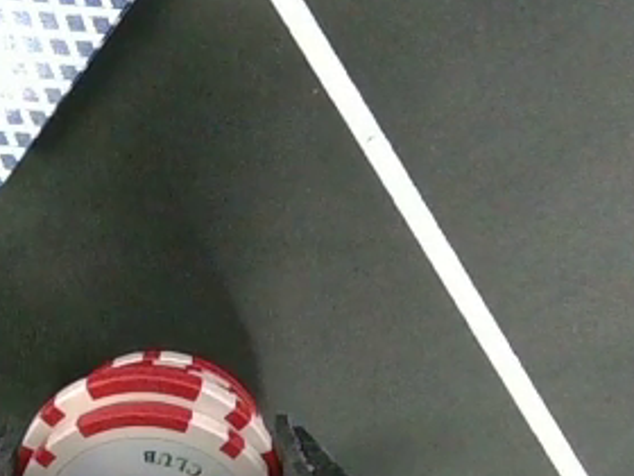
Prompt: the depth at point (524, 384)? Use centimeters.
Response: 16.5

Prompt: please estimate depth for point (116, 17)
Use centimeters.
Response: 12.1

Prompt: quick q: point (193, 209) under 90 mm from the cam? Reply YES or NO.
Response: NO

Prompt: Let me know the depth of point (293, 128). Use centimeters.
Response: 14.9

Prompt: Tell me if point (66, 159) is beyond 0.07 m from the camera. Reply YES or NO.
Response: YES

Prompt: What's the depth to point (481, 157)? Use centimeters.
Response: 15.2

